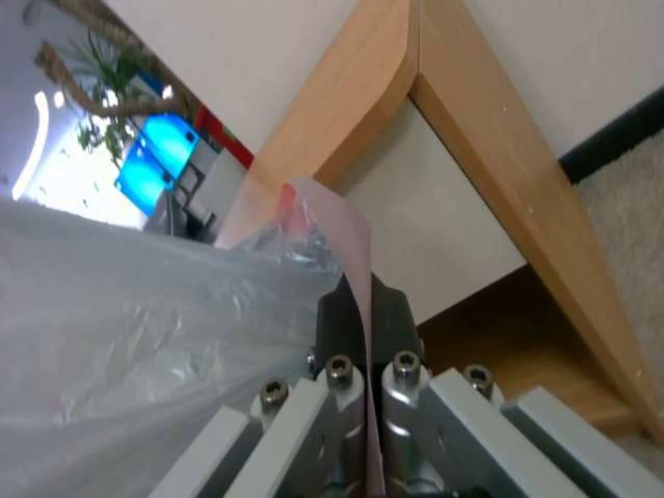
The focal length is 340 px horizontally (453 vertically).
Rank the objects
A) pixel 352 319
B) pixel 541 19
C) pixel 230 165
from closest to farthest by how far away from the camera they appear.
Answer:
pixel 352 319 → pixel 541 19 → pixel 230 165

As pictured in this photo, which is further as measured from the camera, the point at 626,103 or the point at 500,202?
the point at 626,103

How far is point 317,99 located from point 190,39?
0.348 m

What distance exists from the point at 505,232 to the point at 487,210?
23 mm

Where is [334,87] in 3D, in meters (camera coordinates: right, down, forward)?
(0.002, -0.127, 0.347)

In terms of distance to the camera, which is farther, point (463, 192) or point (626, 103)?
point (626, 103)

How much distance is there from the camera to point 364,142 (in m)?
0.226

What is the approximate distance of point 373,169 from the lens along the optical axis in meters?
0.255

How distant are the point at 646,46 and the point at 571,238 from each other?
31.7cm

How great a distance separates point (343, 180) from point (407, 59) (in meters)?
0.084

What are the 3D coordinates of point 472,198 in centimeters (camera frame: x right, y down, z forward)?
(10.5, -3.0, 25.3)

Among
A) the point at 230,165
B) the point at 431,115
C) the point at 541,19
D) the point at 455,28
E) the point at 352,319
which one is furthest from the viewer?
the point at 230,165

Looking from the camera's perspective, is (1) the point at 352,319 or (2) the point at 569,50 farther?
(2) the point at 569,50

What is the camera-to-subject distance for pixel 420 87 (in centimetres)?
21.2

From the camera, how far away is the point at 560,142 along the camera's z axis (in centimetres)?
58.9

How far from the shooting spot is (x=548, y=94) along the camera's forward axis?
21.68 inches

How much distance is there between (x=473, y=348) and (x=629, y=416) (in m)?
0.198

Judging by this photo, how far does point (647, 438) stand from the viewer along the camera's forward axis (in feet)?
1.244

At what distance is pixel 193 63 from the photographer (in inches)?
24.38

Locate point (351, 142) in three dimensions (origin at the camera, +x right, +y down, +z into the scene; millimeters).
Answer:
(13, -56, 228)

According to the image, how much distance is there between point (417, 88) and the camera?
0.697 feet

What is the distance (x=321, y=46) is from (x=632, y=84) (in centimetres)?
49.6

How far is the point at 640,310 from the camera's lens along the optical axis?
441 mm
